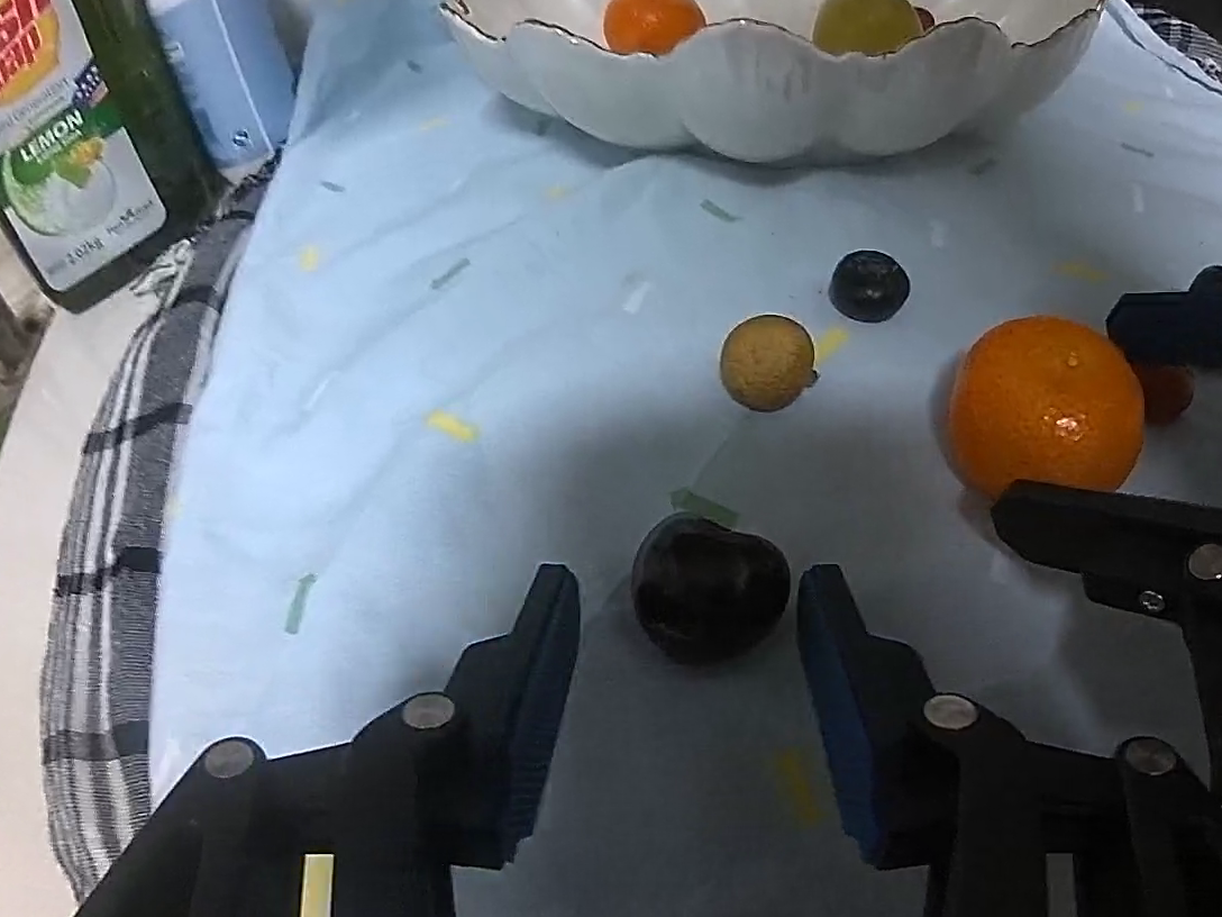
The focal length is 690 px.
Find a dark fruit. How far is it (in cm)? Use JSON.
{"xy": [710, 588], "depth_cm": 11.8}
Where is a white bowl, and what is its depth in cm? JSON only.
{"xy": [748, 91], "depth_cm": 18.1}
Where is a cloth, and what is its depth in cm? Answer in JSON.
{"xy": [480, 309], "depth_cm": 19.7}
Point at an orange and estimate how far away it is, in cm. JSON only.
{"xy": [1047, 400], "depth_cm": 12.4}
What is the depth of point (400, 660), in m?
0.127
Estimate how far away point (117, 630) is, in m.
0.132
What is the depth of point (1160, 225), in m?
0.206
